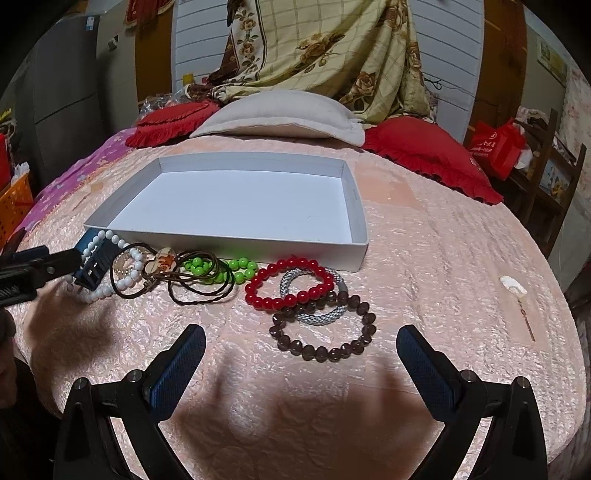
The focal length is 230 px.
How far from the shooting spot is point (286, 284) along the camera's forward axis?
19.1 centimetres

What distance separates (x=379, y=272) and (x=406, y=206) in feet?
0.51

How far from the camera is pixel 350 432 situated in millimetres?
112

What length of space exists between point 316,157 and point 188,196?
0.666 ft

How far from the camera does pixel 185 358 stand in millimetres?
84

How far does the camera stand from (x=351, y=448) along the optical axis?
0.10 m

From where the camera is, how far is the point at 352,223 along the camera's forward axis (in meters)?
0.25

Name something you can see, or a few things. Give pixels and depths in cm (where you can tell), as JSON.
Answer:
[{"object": "grey woven bracelet", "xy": [314, 299]}, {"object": "small pale scrap", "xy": [512, 284]}, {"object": "shallow white box", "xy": [360, 225], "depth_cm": 22.4}, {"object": "pendant", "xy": [163, 262], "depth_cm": 19.3}, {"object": "dark brown bead bracelet", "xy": [325, 329]}, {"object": "orange basket", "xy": [15, 199]}]

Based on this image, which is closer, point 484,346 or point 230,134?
point 484,346

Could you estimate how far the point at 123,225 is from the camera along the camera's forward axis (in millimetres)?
242

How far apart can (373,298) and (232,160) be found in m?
0.31

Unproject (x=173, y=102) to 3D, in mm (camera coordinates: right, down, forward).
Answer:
(-601, -775, 783)

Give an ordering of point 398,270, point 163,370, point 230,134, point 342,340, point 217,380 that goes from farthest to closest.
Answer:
point 230,134 > point 398,270 > point 342,340 > point 217,380 > point 163,370

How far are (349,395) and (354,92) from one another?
1082 millimetres

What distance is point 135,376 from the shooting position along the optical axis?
0.198 ft

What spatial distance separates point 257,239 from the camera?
0.19 meters

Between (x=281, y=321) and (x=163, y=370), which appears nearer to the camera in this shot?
(x=163, y=370)

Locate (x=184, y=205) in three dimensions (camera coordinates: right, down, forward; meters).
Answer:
(-0.151, -0.076, 0.273)
